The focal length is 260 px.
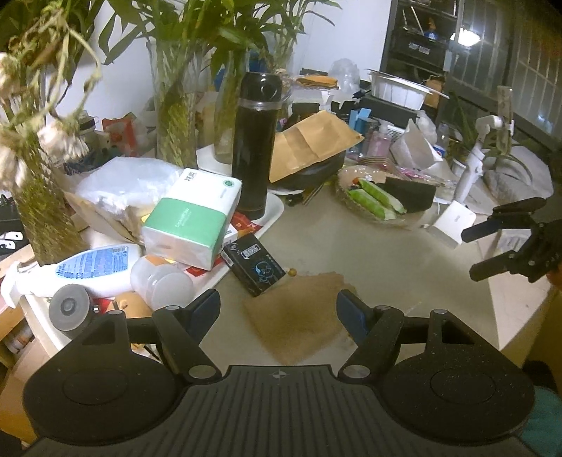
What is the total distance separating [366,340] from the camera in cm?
7.0

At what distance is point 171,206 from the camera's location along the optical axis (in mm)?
285

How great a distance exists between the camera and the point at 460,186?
52.5 centimetres

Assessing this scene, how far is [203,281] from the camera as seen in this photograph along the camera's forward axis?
0.971ft

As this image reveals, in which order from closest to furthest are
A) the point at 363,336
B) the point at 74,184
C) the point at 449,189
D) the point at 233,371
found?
the point at 233,371
the point at 363,336
the point at 74,184
the point at 449,189

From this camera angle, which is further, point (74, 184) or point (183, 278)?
point (74, 184)

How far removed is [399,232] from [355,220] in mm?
92

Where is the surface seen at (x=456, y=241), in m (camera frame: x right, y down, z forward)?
(0.359, 0.016, 0.437)

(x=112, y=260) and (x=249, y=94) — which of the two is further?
(x=249, y=94)

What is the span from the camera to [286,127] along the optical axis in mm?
654

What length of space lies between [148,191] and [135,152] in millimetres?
399

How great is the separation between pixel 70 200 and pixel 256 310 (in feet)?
0.91

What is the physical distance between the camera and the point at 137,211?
309 millimetres

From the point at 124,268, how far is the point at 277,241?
0.23m

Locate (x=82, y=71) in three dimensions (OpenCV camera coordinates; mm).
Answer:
(-586, -482, 498)

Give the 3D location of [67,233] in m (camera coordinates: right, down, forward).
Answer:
(-0.274, 0.001, 0.257)

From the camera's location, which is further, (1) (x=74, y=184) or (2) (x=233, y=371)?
(1) (x=74, y=184)

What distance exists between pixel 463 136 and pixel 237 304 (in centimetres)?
173.0

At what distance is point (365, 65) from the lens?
110.9 centimetres

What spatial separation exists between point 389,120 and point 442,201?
35.5 centimetres

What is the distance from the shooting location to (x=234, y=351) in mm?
246

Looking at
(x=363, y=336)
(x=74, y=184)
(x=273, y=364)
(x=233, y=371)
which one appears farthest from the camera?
(x=74, y=184)

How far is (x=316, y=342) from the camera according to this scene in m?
0.26
